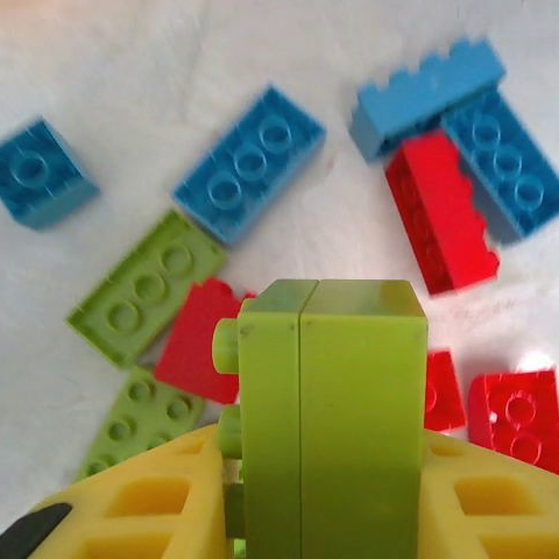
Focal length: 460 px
The green plate at (146,285) is fixed in place. Closer to the camera or farther from it: which way does the lime green brick at (335,373) have to go to reach it?
=> farther
Taking the long red brick at (440,210) as reference, does the lime green brick at (335,373) lie to the right or left of it in the picture?
=> left
In the photo, is the small blue brick at (36,174) further right or further left than the lime green brick at (335,373)?
=> left
For the blue three-stud-long brick at (250,163), the stationary target, which direction must the long red brick at (440,210) be moved horizontally in the image?
=> left
Relative to the long red brick at (440,210), tell me if the green plate at (146,285) is right or left in the image.
=> left
